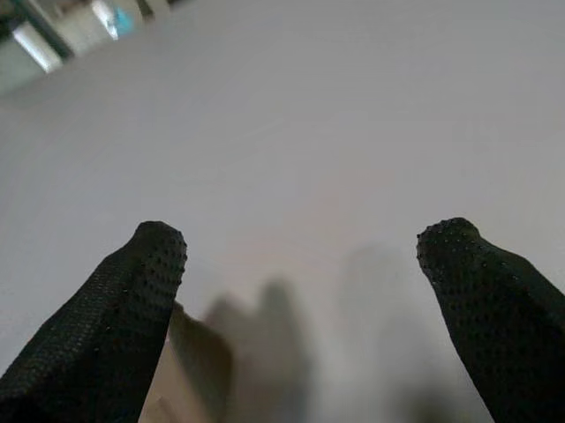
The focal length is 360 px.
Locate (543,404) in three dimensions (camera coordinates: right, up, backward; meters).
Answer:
(0.045, -0.034, -0.062)

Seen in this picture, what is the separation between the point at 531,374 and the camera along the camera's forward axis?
63mm

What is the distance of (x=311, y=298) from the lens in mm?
151

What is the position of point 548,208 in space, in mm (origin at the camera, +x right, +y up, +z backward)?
(105, -1, -142)

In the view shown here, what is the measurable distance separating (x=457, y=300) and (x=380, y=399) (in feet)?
0.185

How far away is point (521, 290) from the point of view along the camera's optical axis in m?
0.065

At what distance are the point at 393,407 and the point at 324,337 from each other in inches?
1.33

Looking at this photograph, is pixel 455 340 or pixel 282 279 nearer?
pixel 455 340

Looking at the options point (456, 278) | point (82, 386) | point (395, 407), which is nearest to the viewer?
point (82, 386)

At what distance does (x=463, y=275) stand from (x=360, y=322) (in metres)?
0.065

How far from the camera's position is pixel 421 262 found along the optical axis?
10.0 cm

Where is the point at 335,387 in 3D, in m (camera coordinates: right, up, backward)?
(0.018, -0.065, -0.126)

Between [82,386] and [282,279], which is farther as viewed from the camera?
[282,279]

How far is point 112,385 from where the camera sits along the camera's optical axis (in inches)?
2.45

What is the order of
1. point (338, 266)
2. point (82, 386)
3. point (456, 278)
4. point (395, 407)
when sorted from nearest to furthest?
1. point (82, 386)
2. point (456, 278)
3. point (395, 407)
4. point (338, 266)

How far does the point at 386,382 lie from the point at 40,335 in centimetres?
10.4

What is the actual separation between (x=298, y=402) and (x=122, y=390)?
0.081m

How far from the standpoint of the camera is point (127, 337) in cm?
6.7

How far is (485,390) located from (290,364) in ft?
0.259

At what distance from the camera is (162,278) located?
0.268 feet

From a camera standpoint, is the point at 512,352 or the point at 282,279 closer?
the point at 512,352

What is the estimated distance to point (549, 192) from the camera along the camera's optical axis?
0.476ft

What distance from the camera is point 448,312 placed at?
0.085 m
